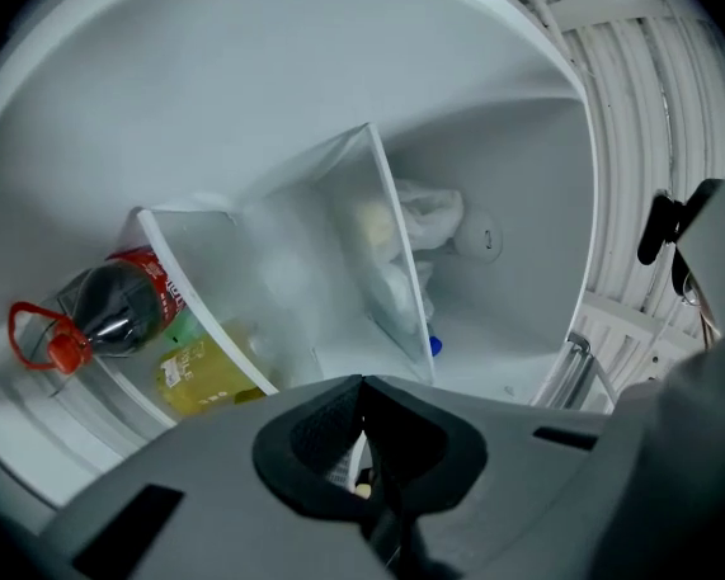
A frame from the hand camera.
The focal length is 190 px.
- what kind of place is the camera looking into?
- It's looking into the white interior of what appears to be a fridge, with shelves and clear panels.
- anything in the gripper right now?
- nothing that I can see
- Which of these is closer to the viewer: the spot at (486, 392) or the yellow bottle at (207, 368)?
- the yellow bottle at (207, 368)
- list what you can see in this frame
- A dark soda bottle with a red cap and handle, a container of yellow liquid, some white plastic bags, clear shelf dividers and a white wire rack at the side.
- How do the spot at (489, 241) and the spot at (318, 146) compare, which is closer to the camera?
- the spot at (318, 146)
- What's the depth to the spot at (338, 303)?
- 0.513 m
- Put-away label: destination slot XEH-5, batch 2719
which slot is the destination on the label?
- The destination slot is XEH-5.
